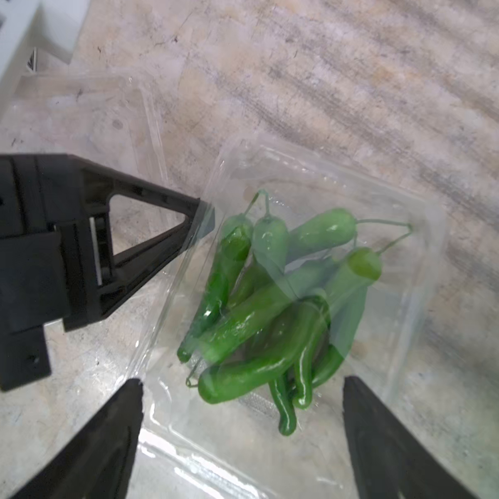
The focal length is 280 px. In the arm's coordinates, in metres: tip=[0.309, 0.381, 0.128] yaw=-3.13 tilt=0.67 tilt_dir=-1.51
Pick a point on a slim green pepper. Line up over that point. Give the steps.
Slim green pepper: pixel (256, 312)
Spot straight below the gripper: (248, 361)
Gap right in the picture ≈ 0.005 m
Gap up in the picture ≈ 0.025 m
Picture right, in the arm's axes = (cos(yaw), sin(yaw)) = (cos(-3.13), sin(-3.13)) = (-1.000, -0.012)
Picture up, in the arm's axes = (-sin(yaw), cos(yaw)) = (0.012, -1.000)
Move = gap right × picture right + gap up × picture up = 0.005 × (-1.000, -0.012) + 0.025 × (0.012, -1.000) = (-0.005, -0.025) m
Goal = tip + move = (0.309, 0.381) + (-0.005, -0.025) = (0.304, 0.356) m
Distance to move = √((-0.005)² + (-0.025)²) = 0.025 m
Lined up before the move (within 0.02 m)? 0.025 ≥ 0.02, so no
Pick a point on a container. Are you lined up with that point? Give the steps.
Container: pixel (220, 445)
Spot straight below the gripper: (248, 361)
Gap right in the picture ≈ -0.020 m
Gap up in the picture ≈ -0.064 m
Picture right, in the arm's axes = (cos(yaw), sin(yaw)) = (cos(-3.13), sin(-3.13)) = (-1.000, -0.012)
Picture up, in the arm's axes = (-sin(yaw), cos(yaw)) = (0.012, -1.000)
Move = gap right × picture right + gap up × picture up = -0.020 × (-1.000, -0.012) + (-0.064) × (0.012, -1.000) = (0.019, 0.064) m
Goal = tip + move = (0.309, 0.381) + (0.019, 0.064) = (0.328, 0.445) m
Distance to move = √(0.019² + 0.064²) = 0.067 m
Lined up (within 0.02 m)? 0.067 ≥ 0.02, so no
